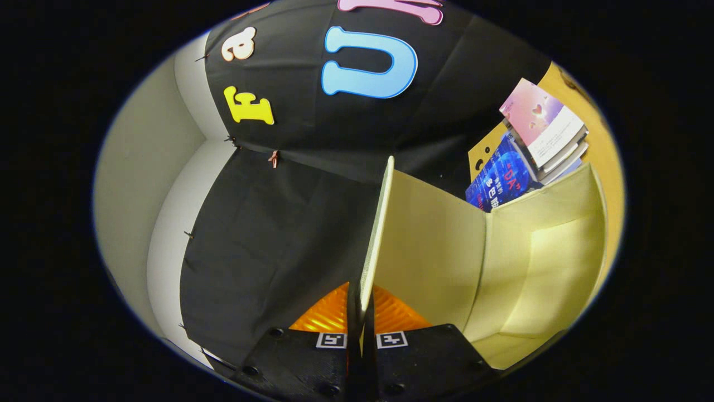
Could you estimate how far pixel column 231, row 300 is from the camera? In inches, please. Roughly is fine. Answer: 24 in.
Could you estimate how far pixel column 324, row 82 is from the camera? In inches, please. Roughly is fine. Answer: 21 in.
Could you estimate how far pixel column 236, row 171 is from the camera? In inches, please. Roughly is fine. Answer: 39 in.
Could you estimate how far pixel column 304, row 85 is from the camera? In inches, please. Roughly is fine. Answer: 21 in.
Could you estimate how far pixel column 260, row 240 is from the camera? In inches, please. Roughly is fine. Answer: 31 in.
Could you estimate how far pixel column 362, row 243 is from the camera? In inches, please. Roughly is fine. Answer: 33 in.
